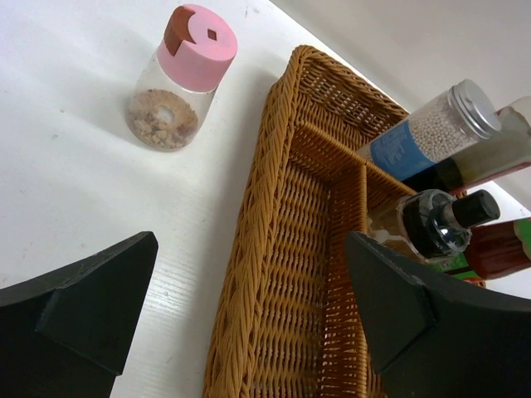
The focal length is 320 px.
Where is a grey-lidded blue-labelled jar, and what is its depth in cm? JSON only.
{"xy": [460, 118], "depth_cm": 28.9}
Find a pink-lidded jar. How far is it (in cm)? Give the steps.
Pixel: (172, 97)
Edge pixels: (149, 62), (214, 95)
Size in the image = √((214 - 149)² + (95 - 62)²) = 73 px
Physical size ≈ 5.1 cm
Distance = focal length × physical size / size in the image = 320 × 5.1 / 73 = 22.4 cm
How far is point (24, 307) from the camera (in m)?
0.069
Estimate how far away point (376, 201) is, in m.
0.380
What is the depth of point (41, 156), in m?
0.231
